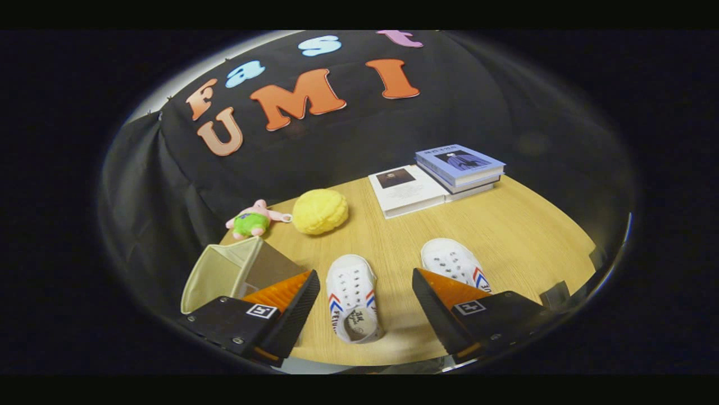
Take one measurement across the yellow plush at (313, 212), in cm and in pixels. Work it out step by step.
True span ≈ 13.9 cm
Opposite edges: (292, 212), (347, 212)
Span in pixels = 347 − 292 = 55 px
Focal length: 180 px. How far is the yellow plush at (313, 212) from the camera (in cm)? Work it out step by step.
Distance from the camera = focal length × true span / span in pixels = 180 × 13.9 / 55 = 45.5 cm
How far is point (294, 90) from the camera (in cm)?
55.2
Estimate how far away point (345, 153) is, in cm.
76.6
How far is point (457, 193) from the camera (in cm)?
41.8
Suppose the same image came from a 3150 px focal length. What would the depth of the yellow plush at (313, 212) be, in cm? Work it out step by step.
Distance from the camera = focal length × true span / span in pixels = 3150 × 13.9 / 55 = 796.1 cm
